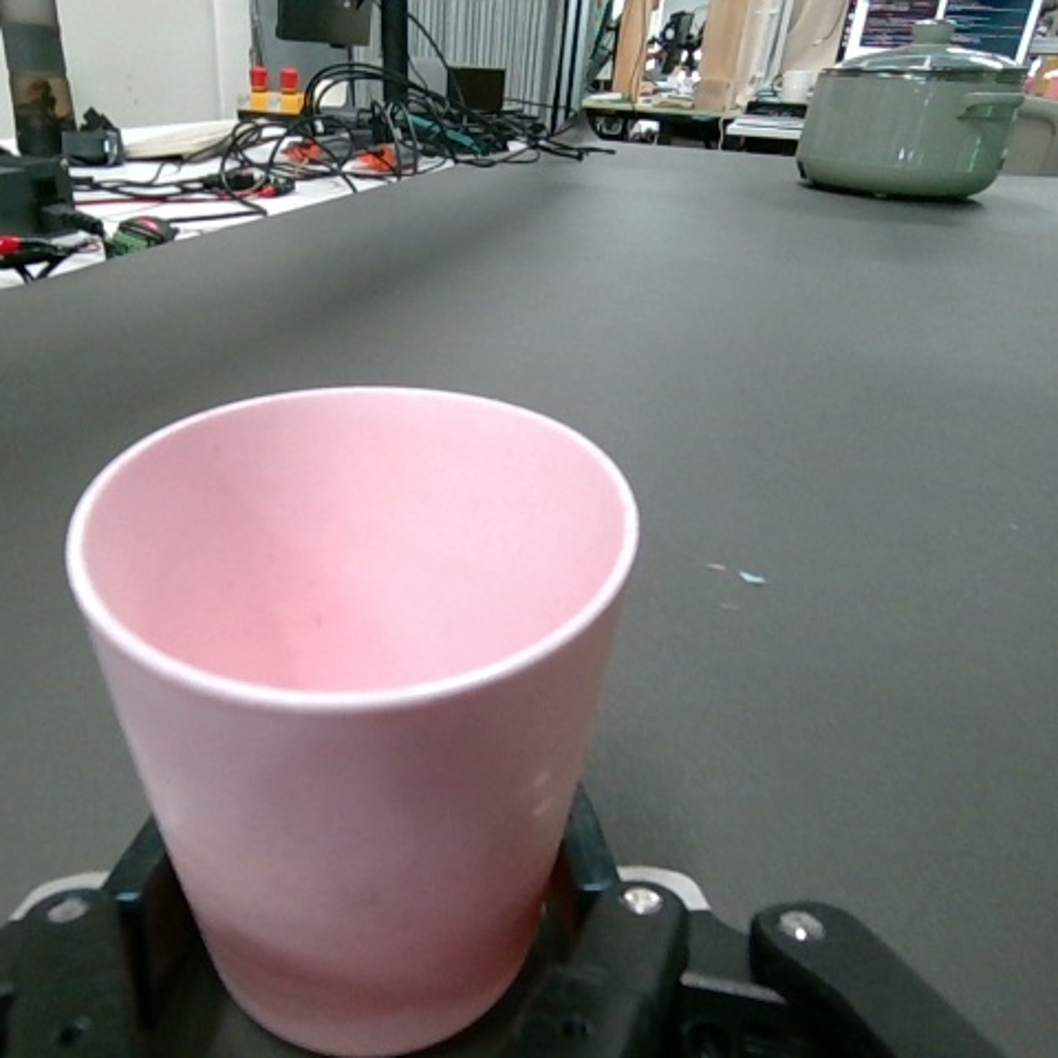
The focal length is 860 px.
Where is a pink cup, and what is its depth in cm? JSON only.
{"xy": [347, 594], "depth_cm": 15.1}
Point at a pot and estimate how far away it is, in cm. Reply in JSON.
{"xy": [915, 120], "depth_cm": 99.9}
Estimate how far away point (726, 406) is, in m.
0.381
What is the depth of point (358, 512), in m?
0.144
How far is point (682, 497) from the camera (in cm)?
30.0
